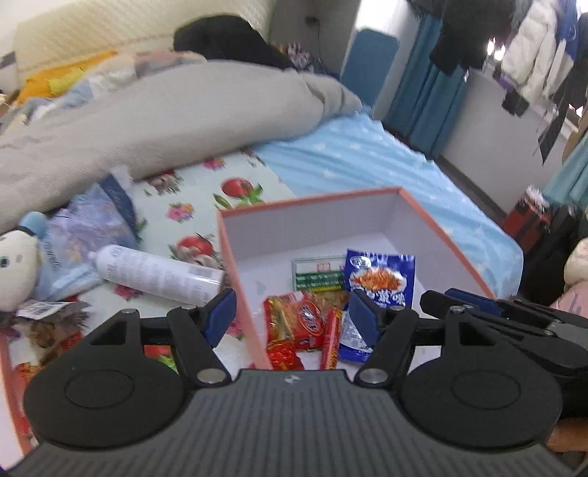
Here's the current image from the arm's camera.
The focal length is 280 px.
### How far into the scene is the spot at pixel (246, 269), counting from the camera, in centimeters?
44.1 cm

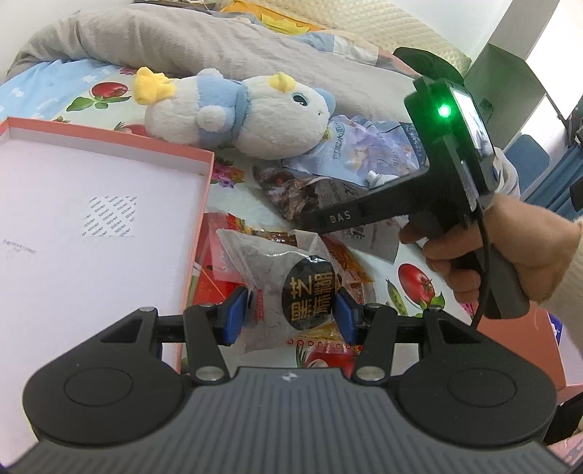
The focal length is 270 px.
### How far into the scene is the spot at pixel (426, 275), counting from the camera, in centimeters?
35.0 cm

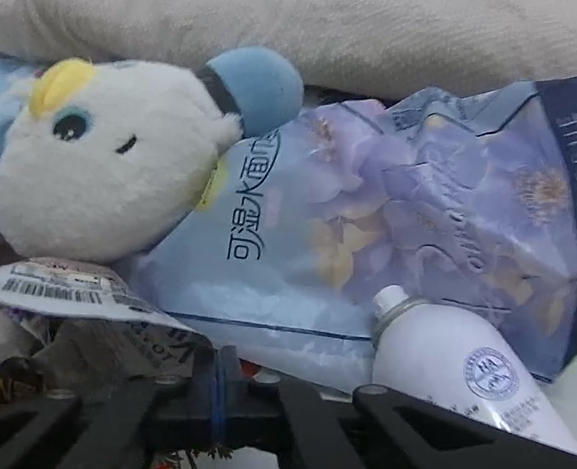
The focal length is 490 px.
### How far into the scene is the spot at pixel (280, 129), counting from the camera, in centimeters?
23.8 cm

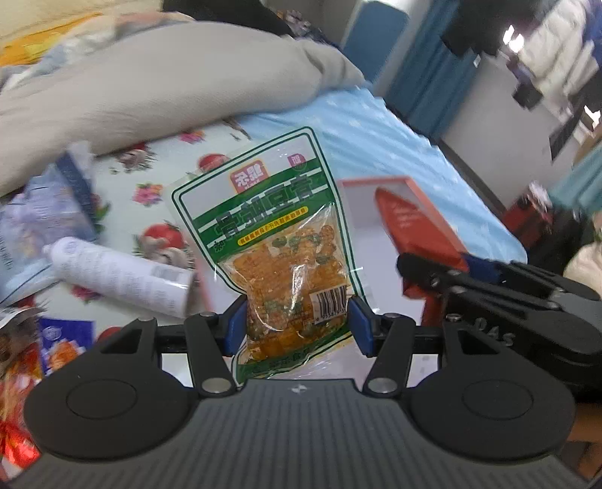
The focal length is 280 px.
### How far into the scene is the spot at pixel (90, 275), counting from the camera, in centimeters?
26.1 cm

